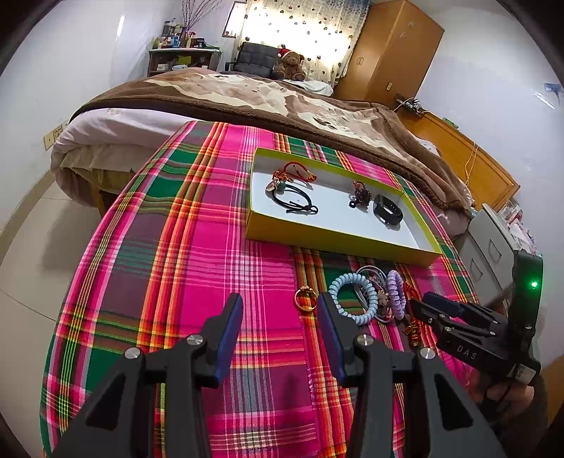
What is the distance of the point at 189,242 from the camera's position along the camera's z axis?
0.606ft

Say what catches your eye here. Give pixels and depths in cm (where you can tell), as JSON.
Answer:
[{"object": "pale blue coil tie", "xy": [351, 298]}, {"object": "brown blanket", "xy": [268, 102]}, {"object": "plaid cloth", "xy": [183, 254], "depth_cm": 17.6}, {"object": "gold ring", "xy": [306, 300]}, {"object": "yellow-green tray", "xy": [338, 243], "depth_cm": 21.8}]

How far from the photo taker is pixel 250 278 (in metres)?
0.182

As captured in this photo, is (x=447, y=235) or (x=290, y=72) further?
(x=290, y=72)

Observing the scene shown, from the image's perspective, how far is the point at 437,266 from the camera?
0.286 metres

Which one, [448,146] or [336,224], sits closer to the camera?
[336,224]

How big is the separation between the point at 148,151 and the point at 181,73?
815 mm

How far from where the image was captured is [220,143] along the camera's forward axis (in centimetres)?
32.9

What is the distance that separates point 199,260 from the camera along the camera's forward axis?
177 millimetres

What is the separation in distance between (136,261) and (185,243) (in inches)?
1.90

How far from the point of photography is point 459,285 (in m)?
0.275

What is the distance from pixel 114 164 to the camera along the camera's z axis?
44.2 centimetres

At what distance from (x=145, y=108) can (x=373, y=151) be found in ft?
2.281

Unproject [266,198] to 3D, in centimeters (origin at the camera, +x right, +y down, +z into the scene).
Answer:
(-1.5, -5.3, 25.8)

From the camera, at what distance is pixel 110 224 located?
165 mm

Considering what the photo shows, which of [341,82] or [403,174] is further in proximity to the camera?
[341,82]

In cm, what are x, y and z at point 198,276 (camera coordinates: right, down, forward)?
(-6.5, 2.8, 16.7)

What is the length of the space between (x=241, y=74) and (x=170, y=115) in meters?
1.735
